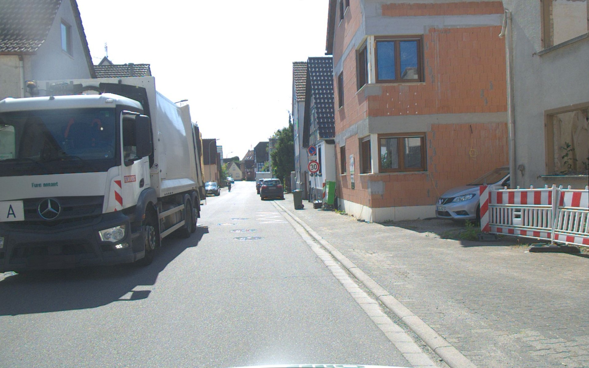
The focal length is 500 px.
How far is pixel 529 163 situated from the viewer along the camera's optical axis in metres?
11.2

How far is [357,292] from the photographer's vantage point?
6876mm

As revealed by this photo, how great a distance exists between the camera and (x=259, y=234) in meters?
14.2

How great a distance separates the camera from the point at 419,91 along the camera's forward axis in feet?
52.0

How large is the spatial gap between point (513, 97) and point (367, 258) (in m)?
5.40

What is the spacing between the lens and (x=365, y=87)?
15948 millimetres

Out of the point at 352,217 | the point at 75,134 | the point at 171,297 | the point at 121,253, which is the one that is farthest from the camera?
the point at 352,217

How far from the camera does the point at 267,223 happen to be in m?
17.4

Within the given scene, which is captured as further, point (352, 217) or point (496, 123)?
point (352, 217)

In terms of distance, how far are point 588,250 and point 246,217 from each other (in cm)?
1400

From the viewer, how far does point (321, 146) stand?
83.8ft

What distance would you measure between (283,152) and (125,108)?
143ft

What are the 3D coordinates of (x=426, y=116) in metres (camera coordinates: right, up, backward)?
(4.07, 1.99, -15.88)

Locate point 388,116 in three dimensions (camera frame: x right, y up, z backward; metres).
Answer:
(2.86, 1.97, -15.79)

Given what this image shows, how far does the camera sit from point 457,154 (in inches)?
629

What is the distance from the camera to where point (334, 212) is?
21.6 meters

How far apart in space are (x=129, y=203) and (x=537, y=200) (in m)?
7.64

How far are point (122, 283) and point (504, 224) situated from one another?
32.0 ft

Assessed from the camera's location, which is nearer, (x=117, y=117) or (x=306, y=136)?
(x=117, y=117)

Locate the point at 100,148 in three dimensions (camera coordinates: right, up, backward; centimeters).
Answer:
(-390, 61, -973)

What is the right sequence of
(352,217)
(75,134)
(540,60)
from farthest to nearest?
(352,217), (540,60), (75,134)

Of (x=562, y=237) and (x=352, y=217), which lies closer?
(x=562, y=237)

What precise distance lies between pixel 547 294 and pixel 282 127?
47.9 metres
